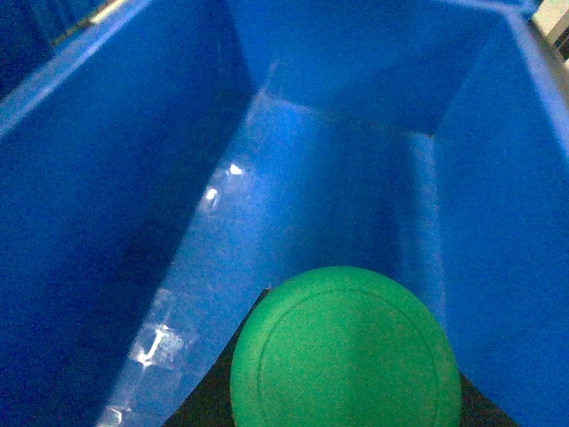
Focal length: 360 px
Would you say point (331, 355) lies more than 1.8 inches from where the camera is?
yes
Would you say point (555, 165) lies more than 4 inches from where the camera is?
yes
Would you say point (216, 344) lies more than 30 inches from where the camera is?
no
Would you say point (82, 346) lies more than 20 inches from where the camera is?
no
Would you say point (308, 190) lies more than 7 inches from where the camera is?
yes
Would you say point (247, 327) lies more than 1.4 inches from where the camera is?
yes
